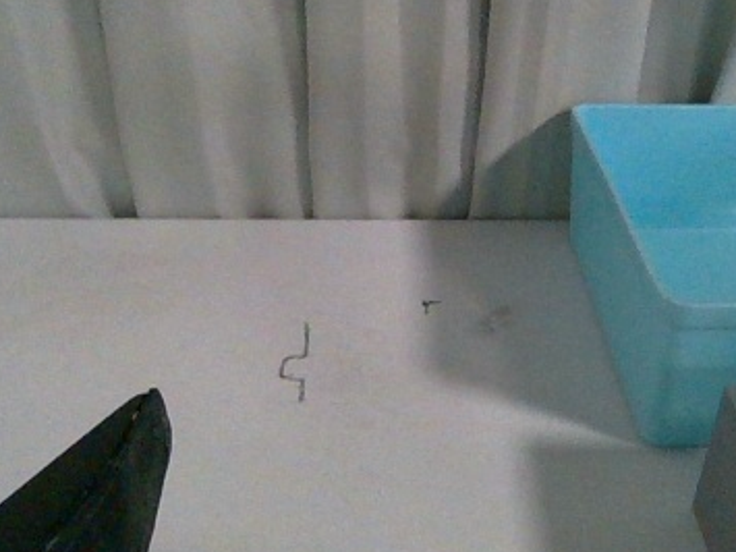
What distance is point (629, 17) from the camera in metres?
0.523

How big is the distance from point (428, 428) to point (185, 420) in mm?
134

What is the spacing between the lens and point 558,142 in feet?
1.917

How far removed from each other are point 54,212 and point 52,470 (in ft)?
1.924

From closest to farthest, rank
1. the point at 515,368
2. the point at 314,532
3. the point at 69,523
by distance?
the point at 69,523
the point at 314,532
the point at 515,368

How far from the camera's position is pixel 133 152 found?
0.595m

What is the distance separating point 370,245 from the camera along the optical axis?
1.984 feet

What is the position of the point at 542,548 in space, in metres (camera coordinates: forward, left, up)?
(0.392, -0.082, -0.128)

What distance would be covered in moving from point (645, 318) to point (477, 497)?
124 mm

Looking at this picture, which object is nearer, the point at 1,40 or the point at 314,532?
the point at 314,532

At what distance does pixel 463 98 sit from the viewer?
567 mm

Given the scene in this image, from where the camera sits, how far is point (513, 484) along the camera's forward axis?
42.4cm

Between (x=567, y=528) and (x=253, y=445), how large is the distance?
168 millimetres

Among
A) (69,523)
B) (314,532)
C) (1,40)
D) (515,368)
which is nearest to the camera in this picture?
(69,523)

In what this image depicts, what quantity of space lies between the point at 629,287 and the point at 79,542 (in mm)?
401

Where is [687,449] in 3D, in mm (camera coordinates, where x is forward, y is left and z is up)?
(439, -171, -92)

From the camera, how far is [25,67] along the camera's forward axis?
0.549 meters

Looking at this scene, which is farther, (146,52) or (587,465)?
(146,52)

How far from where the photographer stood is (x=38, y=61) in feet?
1.805

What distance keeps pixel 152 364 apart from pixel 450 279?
0.664 feet

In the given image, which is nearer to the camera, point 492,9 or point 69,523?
point 69,523

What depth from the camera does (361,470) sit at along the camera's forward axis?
436 mm

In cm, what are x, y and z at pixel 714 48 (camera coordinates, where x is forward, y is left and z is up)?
(55.4, -24.1, 15.8)
